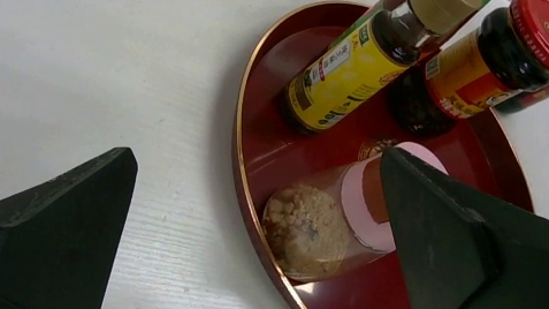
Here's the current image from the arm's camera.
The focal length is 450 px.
Query: Could you tell me how far to the left or right the small bottle at 525,44 is from the fingers? Give it in mm. Tell me briefly.
Result: Probably 175 mm right.
Query: How far does the hand have to reach forward to get level with the small bottle at 525,44? Give it in mm. Tell me briefly.
Result: Still 140 mm.
